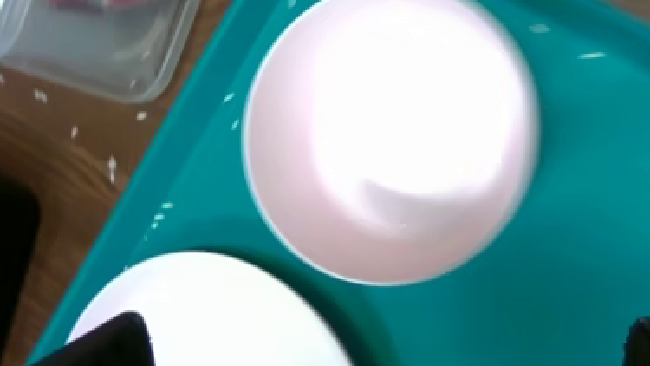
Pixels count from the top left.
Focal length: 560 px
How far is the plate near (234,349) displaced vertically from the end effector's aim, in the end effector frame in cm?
13.8 centimeters down

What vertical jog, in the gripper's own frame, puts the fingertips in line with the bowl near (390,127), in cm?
3.2 centimeters down

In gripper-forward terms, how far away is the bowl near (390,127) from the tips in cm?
16.9 centimeters

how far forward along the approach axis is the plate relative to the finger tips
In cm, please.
13.7 centimeters

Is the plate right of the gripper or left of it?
left

